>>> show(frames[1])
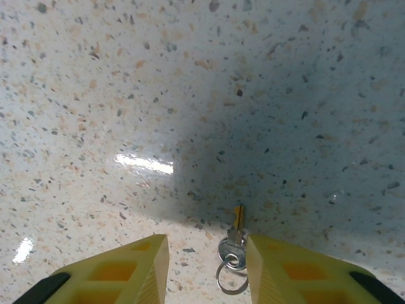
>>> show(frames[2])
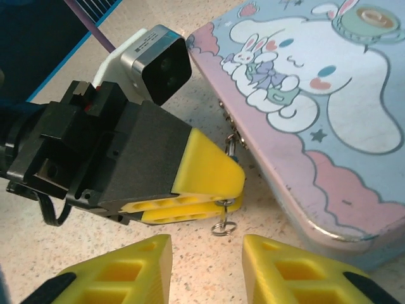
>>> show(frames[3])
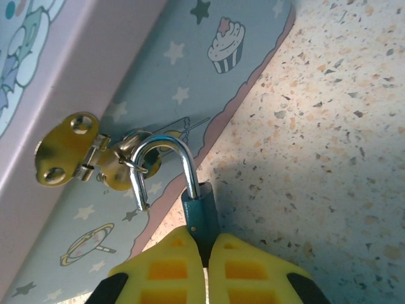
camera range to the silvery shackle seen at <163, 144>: 8 cm
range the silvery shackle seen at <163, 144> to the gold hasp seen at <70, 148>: 3 cm
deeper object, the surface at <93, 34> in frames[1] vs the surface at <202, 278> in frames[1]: The surface at <202, 278> in frames[1]
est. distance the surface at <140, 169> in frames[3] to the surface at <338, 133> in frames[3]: 7 cm
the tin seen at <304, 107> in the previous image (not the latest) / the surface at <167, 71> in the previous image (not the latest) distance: 10 cm
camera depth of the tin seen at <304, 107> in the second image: 11 cm
